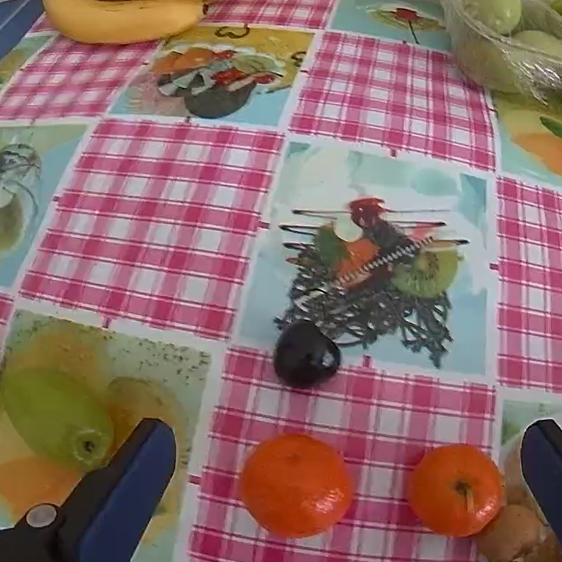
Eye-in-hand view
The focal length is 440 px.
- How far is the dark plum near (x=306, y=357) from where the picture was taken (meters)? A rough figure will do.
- 0.17 m
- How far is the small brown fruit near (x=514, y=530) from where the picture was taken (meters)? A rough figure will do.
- 0.15 m
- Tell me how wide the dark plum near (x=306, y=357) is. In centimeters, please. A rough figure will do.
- 3 cm
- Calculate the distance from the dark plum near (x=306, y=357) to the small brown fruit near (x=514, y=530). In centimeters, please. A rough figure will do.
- 11 cm
